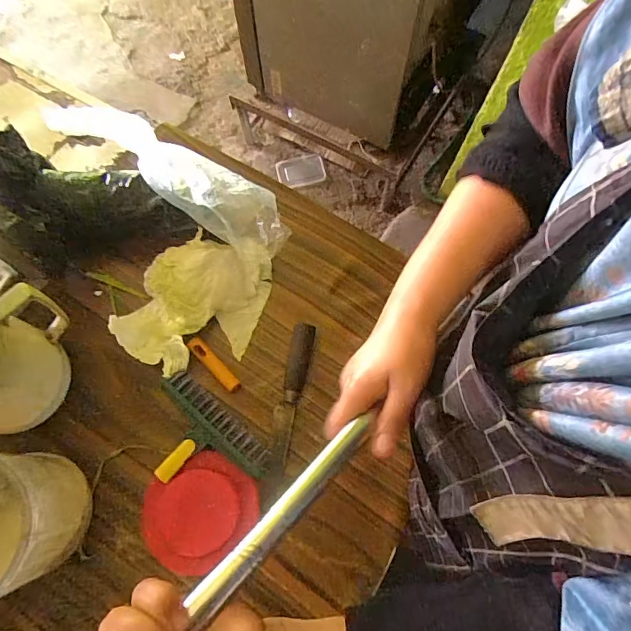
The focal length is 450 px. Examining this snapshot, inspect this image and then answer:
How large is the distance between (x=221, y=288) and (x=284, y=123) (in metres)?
1.084

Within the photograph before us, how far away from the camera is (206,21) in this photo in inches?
74.17

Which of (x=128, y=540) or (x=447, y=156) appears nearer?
(x=128, y=540)

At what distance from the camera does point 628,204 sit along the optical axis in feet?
0.714

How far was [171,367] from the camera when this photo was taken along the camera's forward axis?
1.996 feet

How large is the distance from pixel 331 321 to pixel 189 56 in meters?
1.678

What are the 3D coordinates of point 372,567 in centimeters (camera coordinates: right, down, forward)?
(7.2, 31.7, 56.4)

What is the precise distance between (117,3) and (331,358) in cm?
200.1

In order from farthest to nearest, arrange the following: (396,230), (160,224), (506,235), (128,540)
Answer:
(396,230) → (160,224) → (128,540) → (506,235)

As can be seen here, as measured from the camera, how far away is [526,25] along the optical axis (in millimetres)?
876

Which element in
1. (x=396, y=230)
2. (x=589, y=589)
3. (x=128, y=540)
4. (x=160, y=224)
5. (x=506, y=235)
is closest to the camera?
(x=589, y=589)

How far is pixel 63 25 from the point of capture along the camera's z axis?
1913mm

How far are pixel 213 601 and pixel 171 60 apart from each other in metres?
2.043

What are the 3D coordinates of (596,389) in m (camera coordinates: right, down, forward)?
(0.121, 0.032, 0.194)

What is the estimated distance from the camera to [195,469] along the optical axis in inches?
22.11

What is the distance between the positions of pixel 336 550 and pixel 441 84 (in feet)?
4.916

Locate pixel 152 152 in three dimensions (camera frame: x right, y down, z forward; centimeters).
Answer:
(-23.3, -23.3, 64.2)

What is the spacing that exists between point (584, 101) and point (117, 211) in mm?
563

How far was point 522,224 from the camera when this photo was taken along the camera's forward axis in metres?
0.339

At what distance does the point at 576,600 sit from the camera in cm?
24.6

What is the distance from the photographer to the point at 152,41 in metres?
1.856

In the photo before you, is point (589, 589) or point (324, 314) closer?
point (589, 589)

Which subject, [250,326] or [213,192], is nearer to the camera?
[213,192]
